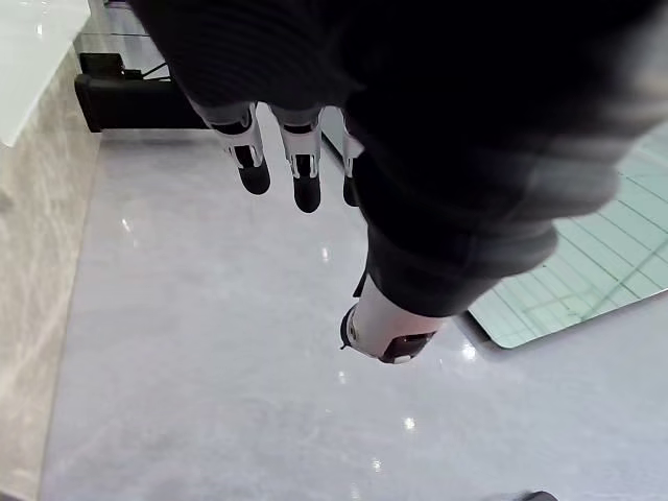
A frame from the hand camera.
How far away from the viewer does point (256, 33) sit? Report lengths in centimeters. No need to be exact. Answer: 6cm.
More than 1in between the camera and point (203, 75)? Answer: Yes.
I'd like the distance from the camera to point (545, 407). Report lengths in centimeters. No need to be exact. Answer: 24cm.
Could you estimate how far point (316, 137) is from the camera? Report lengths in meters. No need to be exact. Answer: 0.15m.
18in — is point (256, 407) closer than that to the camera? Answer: Yes.
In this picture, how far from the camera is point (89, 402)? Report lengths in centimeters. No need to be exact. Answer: 19cm.
